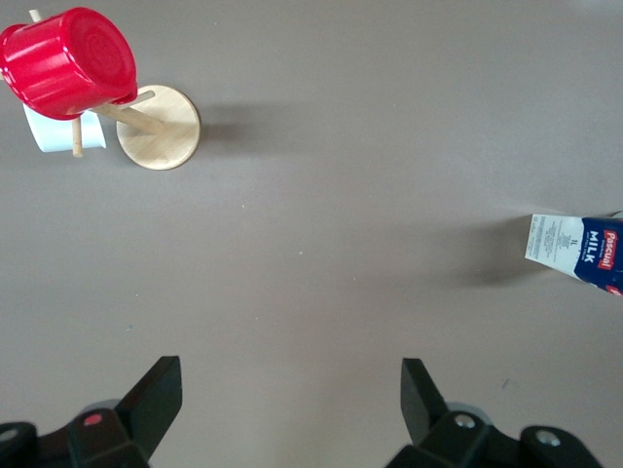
Input: Taking depth into account, what's the distance between point x=369, y=28 and point x=513, y=102, in m?
Output: Approx. 0.242 m
Input: From where this photo was taken, how far away is point x=513, y=102, in m?
Output: Approx. 0.561 m
Input: am i right that point x=454, y=452 is further from camera than point x=261, y=387
Write 1 for yes and 0 for no.
Output: 0
Input: Where along the depth axis is point x=291, y=439, counting from the camera, in m?
Output: Approx. 0.632 m
Input: What depth does the camera see point x=40, y=349 at, in m?
Output: Approx. 0.621 m
Input: Is the gap between the camera and point x=369, y=28 smaller than 1 m? Write 1 for yes and 0 for no.
Output: 1
